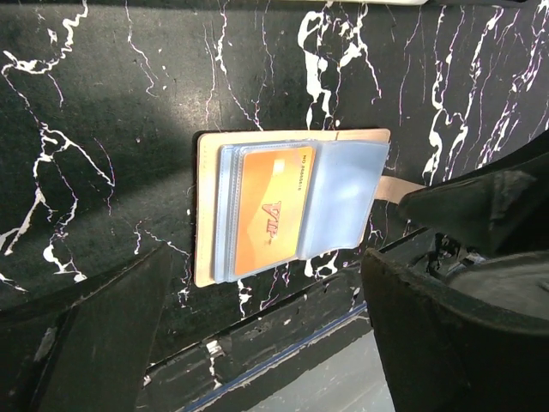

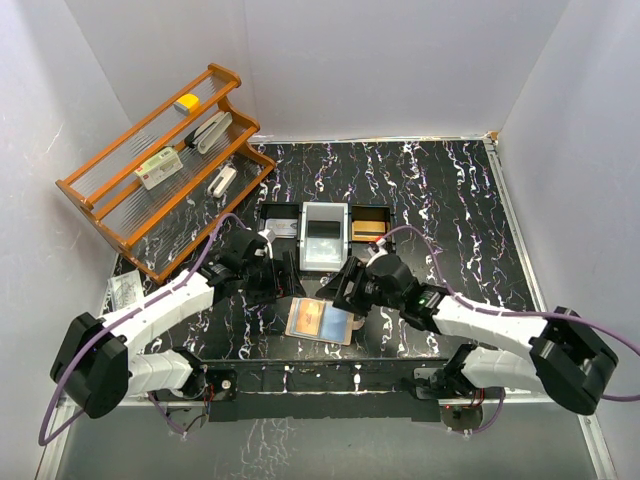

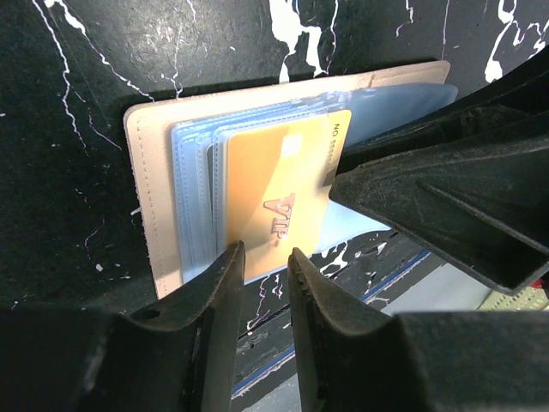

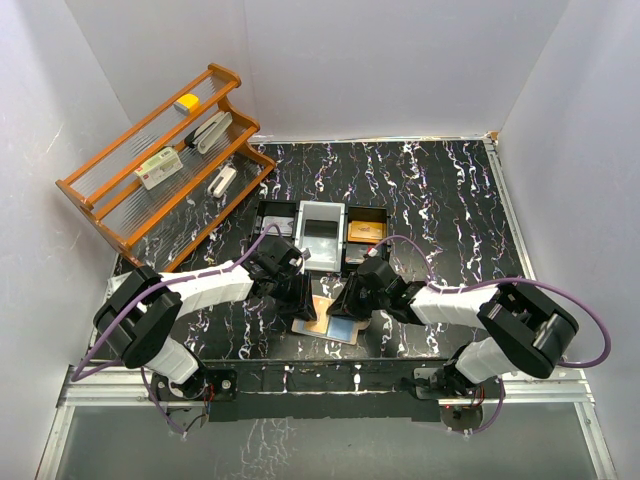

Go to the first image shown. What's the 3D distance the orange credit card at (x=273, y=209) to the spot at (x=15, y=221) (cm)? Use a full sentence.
The direct distance between the orange credit card at (x=273, y=209) and the spot at (x=15, y=221) works out to 13.8 cm.
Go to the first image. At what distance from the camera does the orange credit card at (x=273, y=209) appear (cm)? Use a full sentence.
The orange credit card at (x=273, y=209) sits 22.2 cm from the camera.
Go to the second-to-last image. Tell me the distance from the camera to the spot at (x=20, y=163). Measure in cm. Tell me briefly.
The depth of the spot at (x=20, y=163) is 9.3 cm.
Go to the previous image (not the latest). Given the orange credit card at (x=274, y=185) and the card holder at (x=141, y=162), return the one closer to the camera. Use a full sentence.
Weighing the orange credit card at (x=274, y=185) against the card holder at (x=141, y=162) for camera distance, the nearer is the card holder.
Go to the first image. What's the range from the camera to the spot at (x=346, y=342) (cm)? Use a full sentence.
The image puts the spot at (x=346, y=342) at a depth of 39.0 cm.
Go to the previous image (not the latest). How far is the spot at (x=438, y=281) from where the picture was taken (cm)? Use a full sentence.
Relative to the camera, the spot at (x=438, y=281) sits at a depth of 41.8 cm.
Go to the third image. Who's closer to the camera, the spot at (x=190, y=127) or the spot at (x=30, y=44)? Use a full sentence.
Between the spot at (x=190, y=127) and the spot at (x=30, y=44), the one closer to the camera is the spot at (x=30, y=44).
